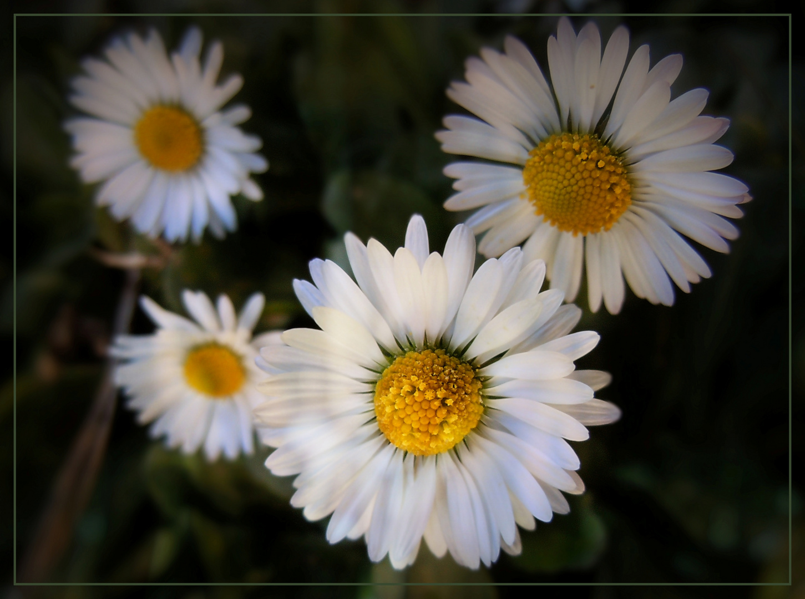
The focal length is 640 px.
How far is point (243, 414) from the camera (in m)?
0.049
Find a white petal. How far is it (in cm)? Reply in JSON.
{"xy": [530, 365], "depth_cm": 4.3}
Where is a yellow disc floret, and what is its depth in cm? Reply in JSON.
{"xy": [428, 402], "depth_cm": 4.3}
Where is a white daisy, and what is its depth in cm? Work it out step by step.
Position in the image: (429, 399)
Opposite edges: (262, 390), (619, 412)
Span in pixels = √((619 − 262)² + (412 − 390)²) = 358 px
True span ≈ 2.5 cm
Depth = focal length × true span / span in pixels = 640 × 2.5 / 358 = 4.5 cm
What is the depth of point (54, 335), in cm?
5.4
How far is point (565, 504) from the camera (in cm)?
4.5
